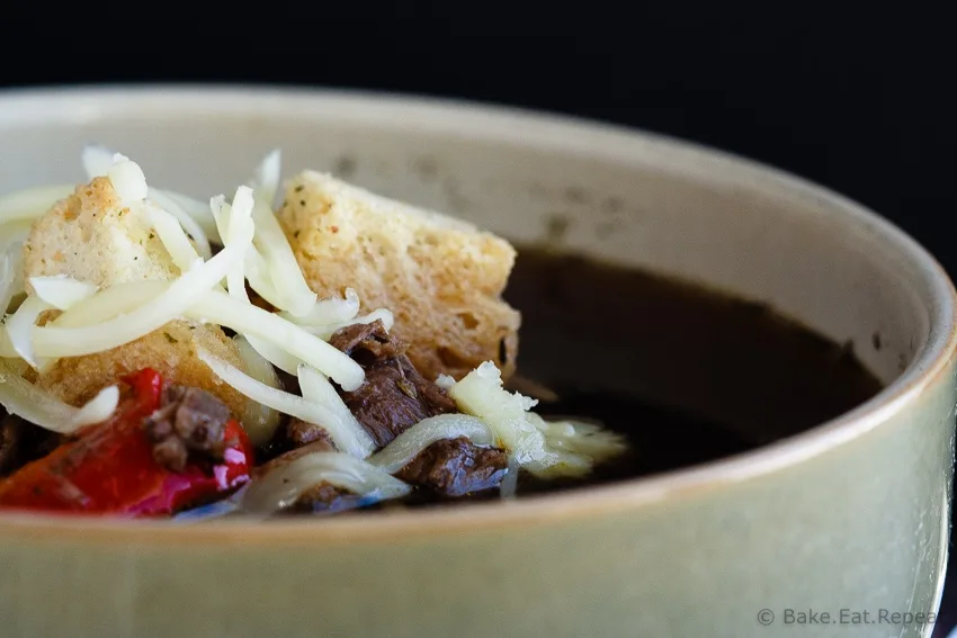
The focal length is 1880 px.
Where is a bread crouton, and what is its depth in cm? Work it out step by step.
Pixel: (408, 270)
Opposite edges: (286, 191), (516, 342)
Apparent size = √((516 - 286)² + (342 - 191)²) = 275 px
Actual size ≈ 3.3 cm
Distance from the camera = focal length · actual size / apparent size = 1880 · 3.3 / 275 = 22.6 cm
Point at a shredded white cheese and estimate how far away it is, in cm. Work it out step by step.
Pixel: (294, 406)
Opposite edges: (199, 357), (373, 449)
Apparent size = √((373 - 199)² + (449 - 357)²) = 197 px
Actual size ≈ 2.0 cm
Distance from the camera = focal length · actual size / apparent size = 1880 · 2.0 / 197 = 19.1 cm
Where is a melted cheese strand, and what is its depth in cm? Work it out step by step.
Pixel: (142, 313)
Opposite edges: (41, 356), (250, 239)
Apparent size = √((250 - 41)² + (356 - 239)²) = 240 px
Actual size ≈ 2.4 cm
Distance from the camera = focal length · actual size / apparent size = 1880 · 2.4 / 240 = 18.8 cm
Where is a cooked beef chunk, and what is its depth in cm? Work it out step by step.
Pixel: (411, 406)
Opposite edges: (341, 330), (476, 490)
Apparent size = √((476 - 341)² + (490 - 330)²) = 209 px
Actual size ≈ 2.2 cm
Distance from the camera = focal length · actual size / apparent size = 1880 · 2.2 / 209 = 19.8 cm
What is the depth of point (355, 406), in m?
0.197
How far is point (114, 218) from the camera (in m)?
0.195
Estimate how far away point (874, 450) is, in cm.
17.3
